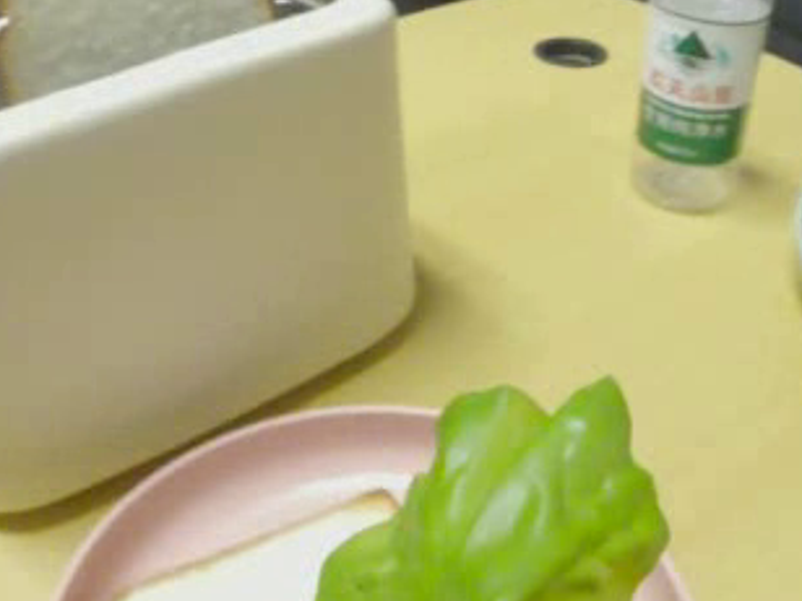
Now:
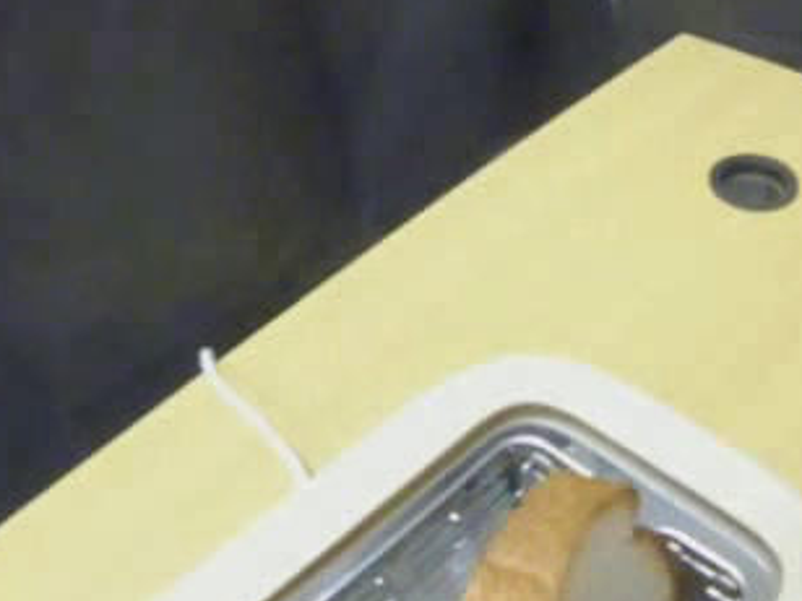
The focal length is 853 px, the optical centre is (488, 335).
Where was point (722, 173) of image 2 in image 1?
[547, 47]
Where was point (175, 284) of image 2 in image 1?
hidden
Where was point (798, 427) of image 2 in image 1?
[526, 185]
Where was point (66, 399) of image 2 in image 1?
hidden
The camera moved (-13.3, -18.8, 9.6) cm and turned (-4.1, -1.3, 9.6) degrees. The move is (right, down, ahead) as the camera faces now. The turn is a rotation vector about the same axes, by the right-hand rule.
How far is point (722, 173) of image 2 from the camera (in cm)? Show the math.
In image 1: (547, 47)
Lens distortion: too large to triangulate
Depth by eye ≈ 51.8 cm
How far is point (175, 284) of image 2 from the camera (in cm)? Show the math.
In image 1: hidden, so can't triangulate
Depth by eye ≈ 62.0 cm
